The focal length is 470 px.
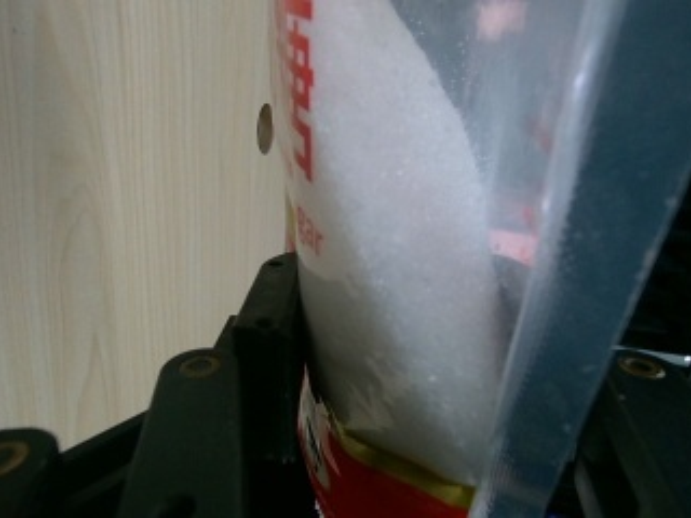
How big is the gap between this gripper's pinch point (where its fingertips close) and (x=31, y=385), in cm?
19.5

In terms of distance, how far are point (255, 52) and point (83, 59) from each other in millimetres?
220

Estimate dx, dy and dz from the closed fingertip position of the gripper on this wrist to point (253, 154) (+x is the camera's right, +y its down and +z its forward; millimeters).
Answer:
(-97, -106, 334)

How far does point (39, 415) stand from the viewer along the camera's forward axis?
225mm

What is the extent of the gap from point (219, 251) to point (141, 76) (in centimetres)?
16.8

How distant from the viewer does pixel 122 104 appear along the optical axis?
25.2 centimetres

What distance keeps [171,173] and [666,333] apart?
232.1 cm

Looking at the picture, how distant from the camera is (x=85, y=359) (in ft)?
0.825

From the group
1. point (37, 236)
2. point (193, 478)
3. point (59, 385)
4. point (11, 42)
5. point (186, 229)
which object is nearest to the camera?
point (193, 478)

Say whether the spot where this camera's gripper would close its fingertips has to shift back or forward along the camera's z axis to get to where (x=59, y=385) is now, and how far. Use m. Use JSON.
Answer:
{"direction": "forward", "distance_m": 0.123}

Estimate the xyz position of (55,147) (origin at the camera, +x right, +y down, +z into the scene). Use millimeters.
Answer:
(-131, -50, 211)

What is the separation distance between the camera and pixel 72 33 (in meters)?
0.211

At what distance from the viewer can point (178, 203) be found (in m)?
0.322

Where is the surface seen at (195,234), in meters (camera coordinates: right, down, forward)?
(-0.113, -0.019, 0.354)

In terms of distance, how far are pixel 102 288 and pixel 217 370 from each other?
8.69 inches

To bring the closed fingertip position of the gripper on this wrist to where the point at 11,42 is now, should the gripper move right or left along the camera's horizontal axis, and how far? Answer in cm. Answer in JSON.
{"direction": "left", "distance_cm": 14.0}

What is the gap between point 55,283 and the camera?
22.2 centimetres

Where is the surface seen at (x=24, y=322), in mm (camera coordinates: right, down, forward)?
(-143, 28, 209)

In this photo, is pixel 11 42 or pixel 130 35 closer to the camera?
pixel 11 42

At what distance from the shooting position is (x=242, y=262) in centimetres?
45.6

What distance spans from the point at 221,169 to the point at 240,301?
14.2cm

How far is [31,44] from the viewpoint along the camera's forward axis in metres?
0.191

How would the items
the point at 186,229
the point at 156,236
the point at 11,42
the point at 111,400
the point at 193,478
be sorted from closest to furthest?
the point at 193,478 → the point at 11,42 → the point at 111,400 → the point at 156,236 → the point at 186,229

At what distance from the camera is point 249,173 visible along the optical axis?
0.441m

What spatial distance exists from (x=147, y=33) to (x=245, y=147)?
162mm

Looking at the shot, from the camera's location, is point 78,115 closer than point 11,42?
No
